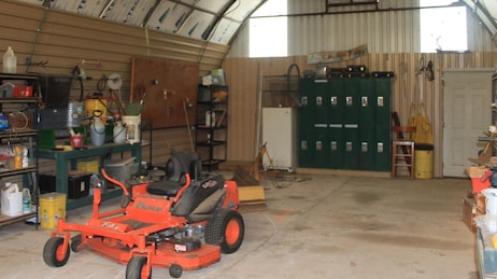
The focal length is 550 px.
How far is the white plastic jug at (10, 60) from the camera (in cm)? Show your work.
Opposite edges: (9, 46), (9, 73)
True size ≈ 31.7 cm
Size in pixels = 73 - 46 = 27 px
Distance from the camera = focal length · true size / size in pixels = 550 · 31.7 / 27 = 645.7 cm
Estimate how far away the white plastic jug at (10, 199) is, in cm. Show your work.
Opposite edges: (11, 182), (11, 217)
True size ≈ 38.7 cm
Size in pixels = 217 - 182 = 35 px
Distance from the camera = focal length · true size / size in pixels = 550 · 38.7 / 35 = 608.1 cm
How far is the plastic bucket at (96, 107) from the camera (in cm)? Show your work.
Opposite edges: (84, 107), (107, 107)
True size ≈ 34.0 cm
Size in pixels = 107 - 84 = 23 px
Distance from the camera = focal length · true size / size in pixels = 550 · 34.0 / 23 = 813.0 cm
